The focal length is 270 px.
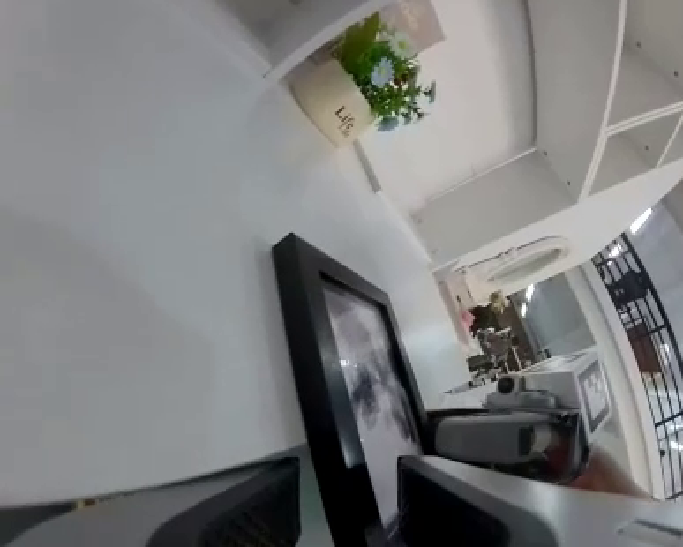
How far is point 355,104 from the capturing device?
366mm

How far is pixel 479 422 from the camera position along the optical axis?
0.451 ft

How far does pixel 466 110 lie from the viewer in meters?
0.640

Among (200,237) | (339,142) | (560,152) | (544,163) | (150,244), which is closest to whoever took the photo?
(150,244)

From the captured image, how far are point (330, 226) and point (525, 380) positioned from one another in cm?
23.1

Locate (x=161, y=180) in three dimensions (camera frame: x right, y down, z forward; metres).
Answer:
(-0.073, -0.041, 0.099)

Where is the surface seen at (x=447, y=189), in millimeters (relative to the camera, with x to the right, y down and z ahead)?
(360, -300, 893)

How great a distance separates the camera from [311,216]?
212 mm

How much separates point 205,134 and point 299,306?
0.112 meters

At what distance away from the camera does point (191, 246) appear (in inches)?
3.87

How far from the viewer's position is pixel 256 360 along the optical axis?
3.87 inches

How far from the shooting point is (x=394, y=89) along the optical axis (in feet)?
1.223

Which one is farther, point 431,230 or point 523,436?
point 431,230

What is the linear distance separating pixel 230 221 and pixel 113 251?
60 mm

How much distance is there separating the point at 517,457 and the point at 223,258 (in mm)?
209

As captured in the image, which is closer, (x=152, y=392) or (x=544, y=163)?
(x=152, y=392)

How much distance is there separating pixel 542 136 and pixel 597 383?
846mm

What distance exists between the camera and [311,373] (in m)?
0.113

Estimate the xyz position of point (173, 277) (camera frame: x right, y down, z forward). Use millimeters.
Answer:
(-58, 0, 85)

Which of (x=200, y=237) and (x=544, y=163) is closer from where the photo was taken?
(x=200, y=237)

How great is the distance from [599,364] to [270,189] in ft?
0.986

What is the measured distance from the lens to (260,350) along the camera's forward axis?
4.04 inches

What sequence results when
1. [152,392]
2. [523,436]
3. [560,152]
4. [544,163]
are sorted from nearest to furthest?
[152,392], [523,436], [560,152], [544,163]
